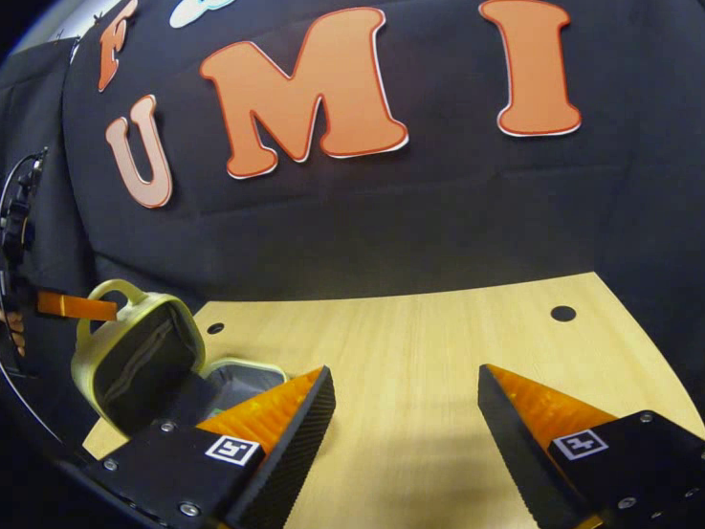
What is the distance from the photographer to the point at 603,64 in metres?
0.294

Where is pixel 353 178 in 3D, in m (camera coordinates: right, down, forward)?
(-0.001, -0.176, 0.541)

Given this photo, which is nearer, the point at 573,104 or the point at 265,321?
the point at 573,104

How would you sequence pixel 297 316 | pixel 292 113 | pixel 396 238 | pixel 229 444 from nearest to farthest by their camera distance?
1. pixel 229 444
2. pixel 292 113
3. pixel 396 238
4. pixel 297 316

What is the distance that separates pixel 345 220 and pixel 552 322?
1.528ft

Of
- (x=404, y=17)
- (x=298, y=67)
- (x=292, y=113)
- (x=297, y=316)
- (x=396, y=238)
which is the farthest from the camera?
(x=297, y=316)

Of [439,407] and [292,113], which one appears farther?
[292,113]

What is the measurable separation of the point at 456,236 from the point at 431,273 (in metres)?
0.113

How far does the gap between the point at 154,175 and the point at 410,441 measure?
2.610 ft

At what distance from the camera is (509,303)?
1.915 feet

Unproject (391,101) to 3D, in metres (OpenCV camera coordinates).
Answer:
(0.056, -0.300, 0.438)

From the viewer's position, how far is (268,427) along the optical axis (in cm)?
10.3

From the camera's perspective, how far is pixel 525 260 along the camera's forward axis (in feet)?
1.932

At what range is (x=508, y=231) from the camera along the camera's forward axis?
1.814ft

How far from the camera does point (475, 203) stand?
1.735ft

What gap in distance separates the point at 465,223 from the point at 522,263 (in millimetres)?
177

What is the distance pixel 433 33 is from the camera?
34.7cm

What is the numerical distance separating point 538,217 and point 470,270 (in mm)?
194

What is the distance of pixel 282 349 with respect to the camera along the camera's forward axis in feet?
2.079

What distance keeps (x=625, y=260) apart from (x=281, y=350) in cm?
82.8

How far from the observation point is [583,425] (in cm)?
7.3

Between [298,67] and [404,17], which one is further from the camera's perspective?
[298,67]

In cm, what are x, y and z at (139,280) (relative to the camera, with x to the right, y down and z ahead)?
(-71.4, 7.6, 84.8)
